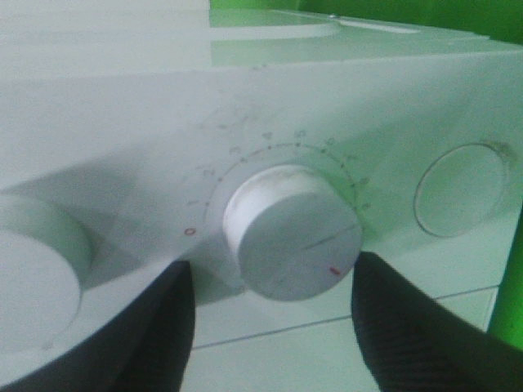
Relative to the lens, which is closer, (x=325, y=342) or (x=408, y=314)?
(x=408, y=314)

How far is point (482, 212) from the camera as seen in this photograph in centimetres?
14.2

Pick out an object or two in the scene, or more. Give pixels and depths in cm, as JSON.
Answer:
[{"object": "round recessed button", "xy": [461, 190], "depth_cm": 13.6}]

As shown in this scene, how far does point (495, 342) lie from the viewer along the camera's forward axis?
0.071m

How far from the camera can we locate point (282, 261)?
4.28 inches

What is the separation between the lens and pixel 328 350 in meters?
0.154

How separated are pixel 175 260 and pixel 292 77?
0.204 ft

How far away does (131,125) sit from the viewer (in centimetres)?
10.2

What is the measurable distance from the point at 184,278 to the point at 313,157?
49 millimetres

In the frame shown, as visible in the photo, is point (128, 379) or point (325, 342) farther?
point (325, 342)

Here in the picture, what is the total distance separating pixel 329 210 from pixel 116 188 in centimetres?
5.6

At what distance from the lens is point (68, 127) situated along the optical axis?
99 millimetres

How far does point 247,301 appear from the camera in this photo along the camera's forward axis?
0.134 meters

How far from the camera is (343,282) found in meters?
0.140

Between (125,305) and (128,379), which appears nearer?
(128,379)

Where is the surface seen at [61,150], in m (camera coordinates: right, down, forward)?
(-0.049, -0.008, 0.101)

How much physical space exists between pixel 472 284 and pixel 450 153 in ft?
0.195

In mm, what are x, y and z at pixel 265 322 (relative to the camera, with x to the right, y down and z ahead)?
(1, 48, 140)
